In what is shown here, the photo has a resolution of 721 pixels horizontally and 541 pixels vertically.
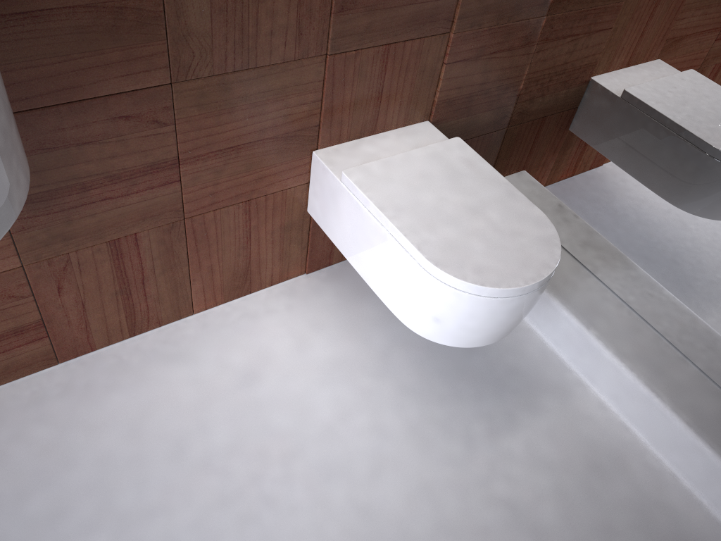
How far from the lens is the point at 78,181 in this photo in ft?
3.66

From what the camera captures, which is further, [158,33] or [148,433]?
[148,433]

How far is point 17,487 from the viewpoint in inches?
47.4

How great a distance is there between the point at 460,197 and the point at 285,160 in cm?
39

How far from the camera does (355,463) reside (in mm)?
1329

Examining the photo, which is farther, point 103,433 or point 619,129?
point 619,129

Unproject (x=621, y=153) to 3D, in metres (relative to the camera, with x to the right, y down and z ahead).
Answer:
(0.61, -0.27, 1.45)

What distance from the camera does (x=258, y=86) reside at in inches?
47.0

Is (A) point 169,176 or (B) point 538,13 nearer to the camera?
(A) point 169,176

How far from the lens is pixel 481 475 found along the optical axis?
1348mm

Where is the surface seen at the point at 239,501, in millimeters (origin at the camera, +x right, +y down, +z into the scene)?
(-240, 458, 1241)

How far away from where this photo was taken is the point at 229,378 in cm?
143

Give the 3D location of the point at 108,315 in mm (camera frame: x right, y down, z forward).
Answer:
(-558, 99, 1380)

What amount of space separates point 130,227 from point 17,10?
466mm

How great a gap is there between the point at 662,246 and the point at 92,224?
124 centimetres

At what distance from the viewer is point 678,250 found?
1.41 metres

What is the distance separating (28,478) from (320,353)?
2.16ft

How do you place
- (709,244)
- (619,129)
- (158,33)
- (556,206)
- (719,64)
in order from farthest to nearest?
(556,206) → (619,129) → (709,244) → (719,64) → (158,33)

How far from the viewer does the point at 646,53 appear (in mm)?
1325

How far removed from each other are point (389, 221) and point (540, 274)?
0.30m

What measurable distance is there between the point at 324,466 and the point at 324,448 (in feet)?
0.14

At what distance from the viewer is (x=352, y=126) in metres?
1.40

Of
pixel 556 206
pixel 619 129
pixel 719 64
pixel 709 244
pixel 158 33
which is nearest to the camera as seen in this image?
pixel 158 33
